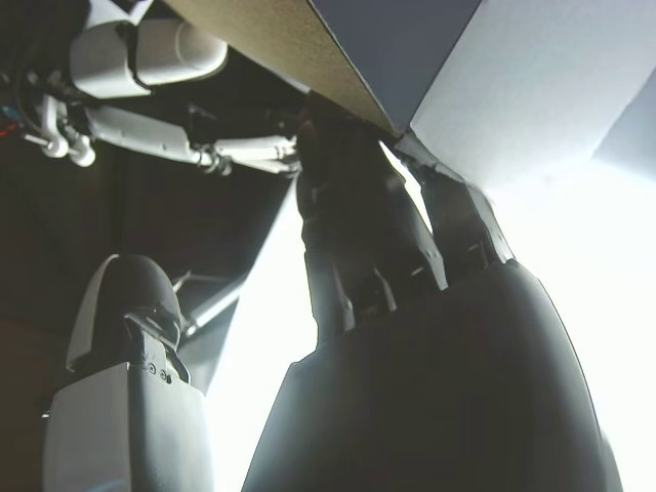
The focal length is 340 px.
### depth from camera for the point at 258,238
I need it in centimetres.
56cm

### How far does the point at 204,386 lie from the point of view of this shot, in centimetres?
60cm

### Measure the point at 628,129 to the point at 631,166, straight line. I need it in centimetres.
3cm

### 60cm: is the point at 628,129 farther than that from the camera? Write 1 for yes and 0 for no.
0

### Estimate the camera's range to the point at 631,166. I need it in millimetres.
256mm

